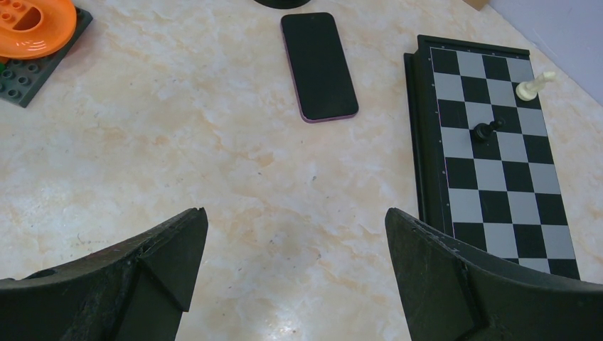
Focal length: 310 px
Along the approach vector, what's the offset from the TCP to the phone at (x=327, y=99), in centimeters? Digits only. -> 22.1
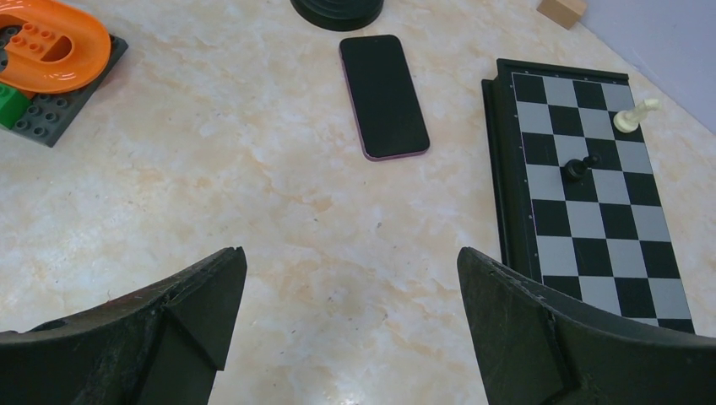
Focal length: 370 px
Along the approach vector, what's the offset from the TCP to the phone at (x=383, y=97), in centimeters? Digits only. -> 25.7
